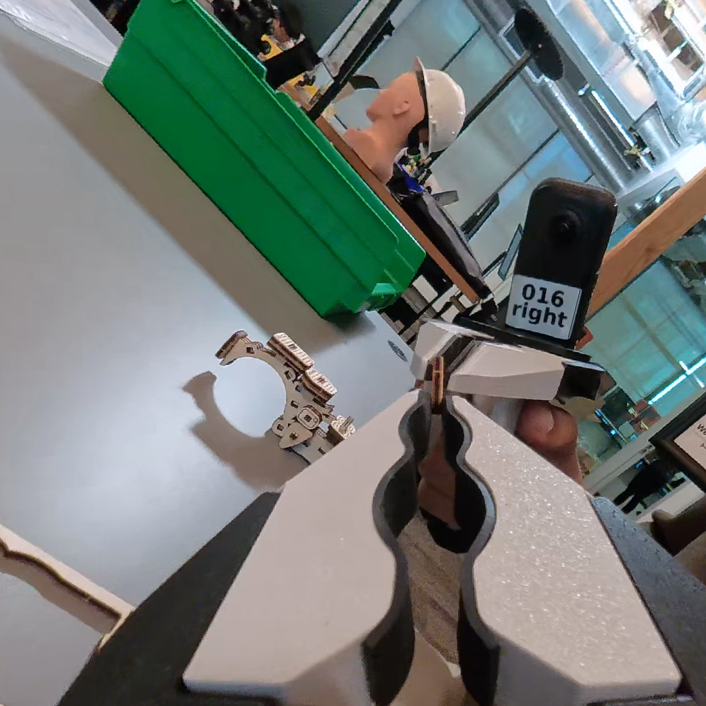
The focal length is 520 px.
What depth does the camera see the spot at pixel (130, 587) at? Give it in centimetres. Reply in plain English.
About 15.8 centimeters.
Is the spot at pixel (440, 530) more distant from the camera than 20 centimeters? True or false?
true
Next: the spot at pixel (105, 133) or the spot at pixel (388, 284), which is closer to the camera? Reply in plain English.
The spot at pixel (105, 133) is closer.
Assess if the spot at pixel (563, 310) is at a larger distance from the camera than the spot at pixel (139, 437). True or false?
true
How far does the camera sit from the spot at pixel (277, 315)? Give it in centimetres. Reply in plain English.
Roughly 43.1 centimeters.
